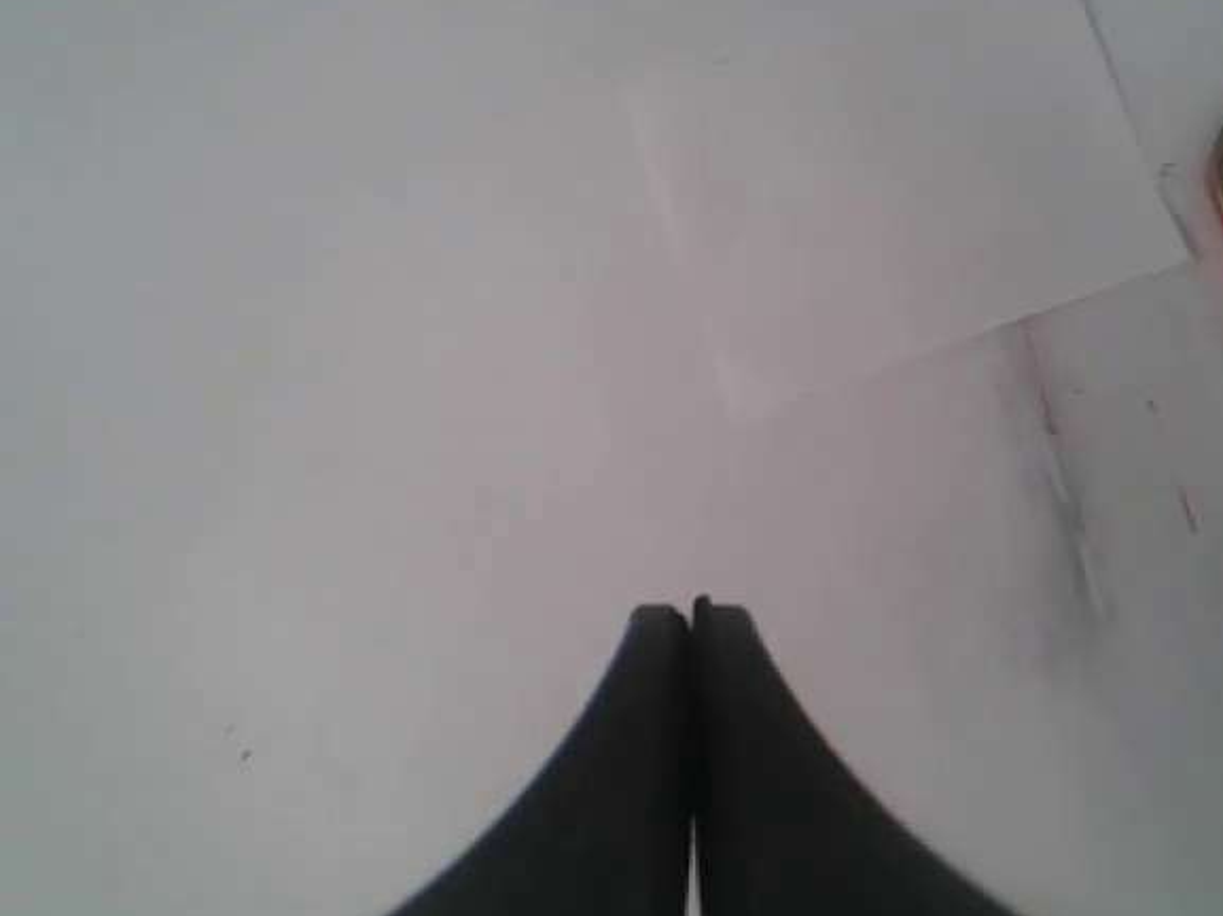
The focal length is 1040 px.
The real width of the white paper is roughly 5.6 inches.
